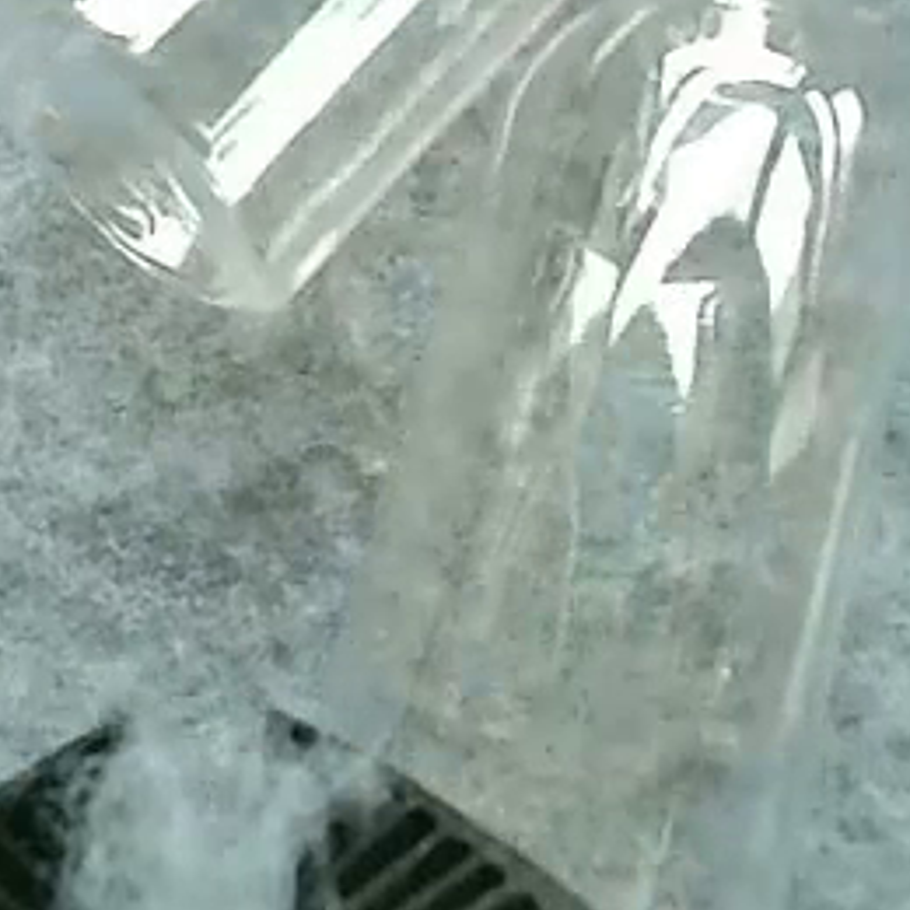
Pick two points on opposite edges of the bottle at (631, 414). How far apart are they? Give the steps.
Real size ≈ 4.8 cm
Edge pixels: (420, 369), (865, 465)
Apparent size = √((865 - 420)² + (465 - 369)²) = 455 px
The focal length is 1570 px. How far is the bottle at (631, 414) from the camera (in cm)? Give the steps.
Distance = focal length × real size / apparent size = 1570 × 4.8 / 455 = 16.6 cm
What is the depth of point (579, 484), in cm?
16.7
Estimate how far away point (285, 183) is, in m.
0.152
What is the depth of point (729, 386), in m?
0.170
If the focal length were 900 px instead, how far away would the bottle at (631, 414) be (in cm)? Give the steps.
Distance = focal length × real size / apparent size = 900 × 4.8 / 455 = 9.5 cm
